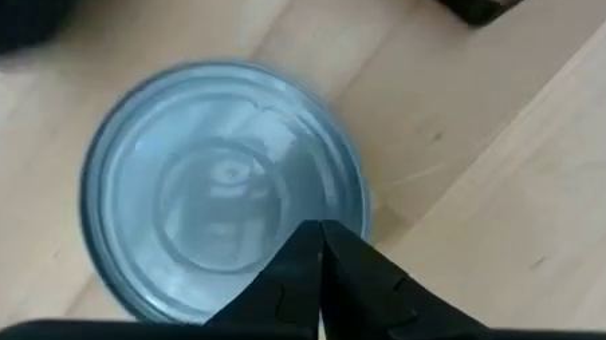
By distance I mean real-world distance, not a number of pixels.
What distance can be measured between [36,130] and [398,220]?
0.131m

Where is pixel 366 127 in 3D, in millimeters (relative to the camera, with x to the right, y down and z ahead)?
(20, -13, 139)

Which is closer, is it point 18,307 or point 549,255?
point 549,255

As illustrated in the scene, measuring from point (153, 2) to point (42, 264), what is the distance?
10.6 cm

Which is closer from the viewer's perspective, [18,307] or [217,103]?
[217,103]

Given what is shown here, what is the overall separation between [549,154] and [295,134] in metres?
0.077

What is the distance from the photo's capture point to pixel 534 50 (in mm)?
131

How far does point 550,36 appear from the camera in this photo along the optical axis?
0.130 metres

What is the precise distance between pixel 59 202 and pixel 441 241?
0.135m

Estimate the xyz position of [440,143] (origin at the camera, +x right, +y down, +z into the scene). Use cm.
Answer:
(4.3, -0.8, 13.8)

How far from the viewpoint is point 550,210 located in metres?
0.138

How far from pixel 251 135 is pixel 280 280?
0.072 meters

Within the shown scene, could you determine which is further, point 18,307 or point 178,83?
point 18,307

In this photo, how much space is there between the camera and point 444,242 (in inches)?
5.61

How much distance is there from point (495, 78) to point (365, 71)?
39 mm

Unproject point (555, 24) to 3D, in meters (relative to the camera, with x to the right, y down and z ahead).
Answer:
(0.074, -0.042, 0.129)

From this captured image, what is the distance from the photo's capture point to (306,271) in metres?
0.076

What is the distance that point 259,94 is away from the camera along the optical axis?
13.4cm

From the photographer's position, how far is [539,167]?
5.36 inches

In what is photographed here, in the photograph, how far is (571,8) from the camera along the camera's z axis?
12.8 centimetres

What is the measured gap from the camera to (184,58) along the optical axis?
14.2 cm
